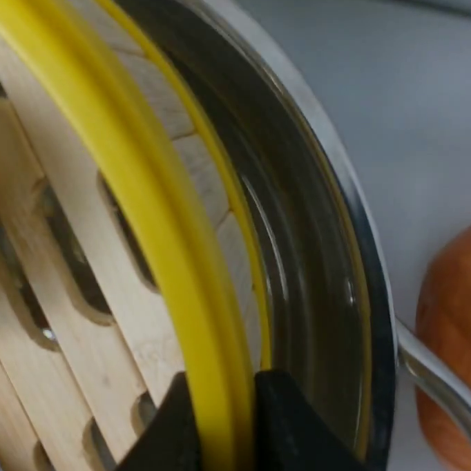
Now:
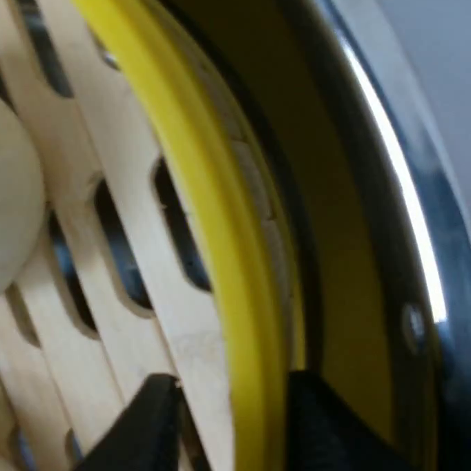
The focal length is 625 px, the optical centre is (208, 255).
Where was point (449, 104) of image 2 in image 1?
[378, 163]
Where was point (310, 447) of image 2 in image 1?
on the gripper
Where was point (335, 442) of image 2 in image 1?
on the gripper
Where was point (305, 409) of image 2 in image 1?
on the gripper
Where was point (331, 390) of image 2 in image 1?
on the gripper
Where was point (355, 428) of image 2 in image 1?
on the gripper
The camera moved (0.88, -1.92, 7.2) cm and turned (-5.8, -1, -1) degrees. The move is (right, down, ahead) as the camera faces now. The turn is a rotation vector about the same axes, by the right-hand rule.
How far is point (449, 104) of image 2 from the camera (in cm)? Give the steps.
In image 1: (378, 163)
Lens distortion: small
Without the rotation = (378, 163) rotated by (5.8, 1, 1) degrees = (396, 100)
Disparity in x = 396 - 449 = -53 px
Pixels from centre = 396 - 208 = 188 px
Depth = (focal length * move right - pixels from centre * move ahead) / disparity = (625 * 0.88 - 188 * 7.2) / (-53) = (550 - 1353.6) / (-53) = -803.6 / (-53) = 15.2 cm
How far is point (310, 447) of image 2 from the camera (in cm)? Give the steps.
In image 1: it moves with the camera, so can't triangulate
Estimated depth ≈ 9.2 cm
